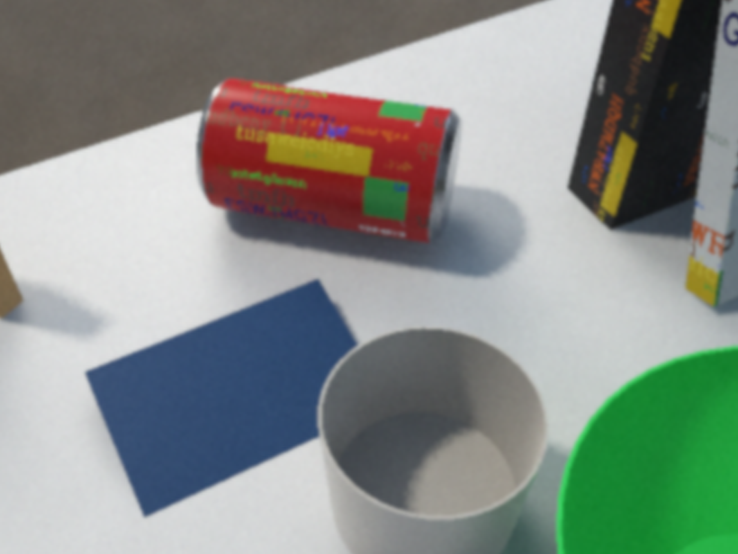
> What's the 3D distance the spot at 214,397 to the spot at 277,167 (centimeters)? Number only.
11.3
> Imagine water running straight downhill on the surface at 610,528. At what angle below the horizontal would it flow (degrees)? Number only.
52
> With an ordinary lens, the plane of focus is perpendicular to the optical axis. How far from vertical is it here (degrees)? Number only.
47
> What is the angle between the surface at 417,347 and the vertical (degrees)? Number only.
2
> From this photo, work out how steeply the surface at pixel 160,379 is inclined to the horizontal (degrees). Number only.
12
